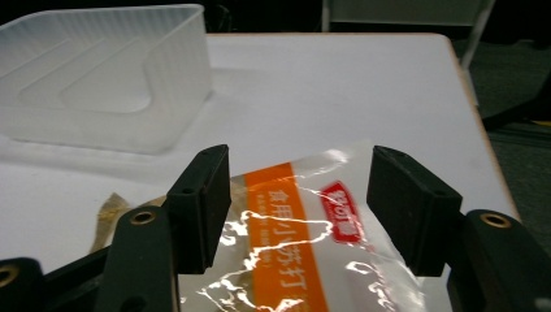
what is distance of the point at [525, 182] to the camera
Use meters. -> About 1.002 meters.
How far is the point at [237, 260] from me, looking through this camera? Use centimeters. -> About 16.2 centimeters.
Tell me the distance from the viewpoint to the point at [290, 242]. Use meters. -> About 0.170 meters.
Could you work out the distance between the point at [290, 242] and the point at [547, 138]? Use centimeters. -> About 143.8 centimeters.
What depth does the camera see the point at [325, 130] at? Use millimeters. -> About 267 millimeters.
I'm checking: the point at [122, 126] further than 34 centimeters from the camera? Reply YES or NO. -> NO.
